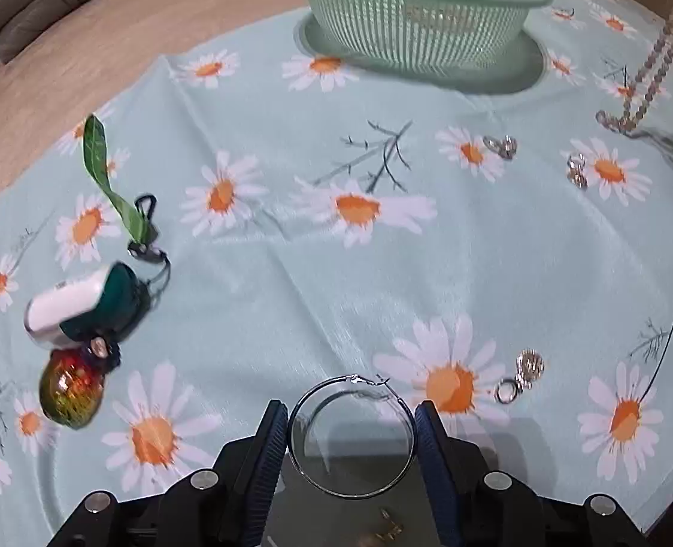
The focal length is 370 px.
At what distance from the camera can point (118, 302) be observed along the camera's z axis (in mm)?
159

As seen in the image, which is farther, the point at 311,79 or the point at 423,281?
the point at 311,79

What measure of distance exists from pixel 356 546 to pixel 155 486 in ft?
0.300

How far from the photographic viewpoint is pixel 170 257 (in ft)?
0.605

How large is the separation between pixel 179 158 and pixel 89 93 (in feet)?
0.725

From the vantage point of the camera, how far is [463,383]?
141 millimetres

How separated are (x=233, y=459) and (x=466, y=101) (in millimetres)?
240

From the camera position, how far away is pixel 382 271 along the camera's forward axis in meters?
0.165

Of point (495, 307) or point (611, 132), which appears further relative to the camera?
point (611, 132)

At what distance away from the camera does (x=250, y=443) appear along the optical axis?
0.089 meters

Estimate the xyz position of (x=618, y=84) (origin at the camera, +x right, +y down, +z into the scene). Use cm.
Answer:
(26.2, -19.3, 24.0)

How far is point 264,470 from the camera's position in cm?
8.2

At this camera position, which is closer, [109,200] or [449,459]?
[449,459]

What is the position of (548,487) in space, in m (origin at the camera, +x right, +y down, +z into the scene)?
(0.092, 0.089, 0.120)

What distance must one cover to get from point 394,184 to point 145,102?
0.721 feet

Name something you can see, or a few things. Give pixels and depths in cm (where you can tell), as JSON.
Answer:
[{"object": "daisy cloth", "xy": [290, 265], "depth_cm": 17.2}, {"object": "pale bead necklace", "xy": [649, 70]}, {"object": "silver hoop", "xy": [351, 435]}]

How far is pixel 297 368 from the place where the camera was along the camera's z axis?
0.483 ft

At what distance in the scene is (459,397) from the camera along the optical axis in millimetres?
138
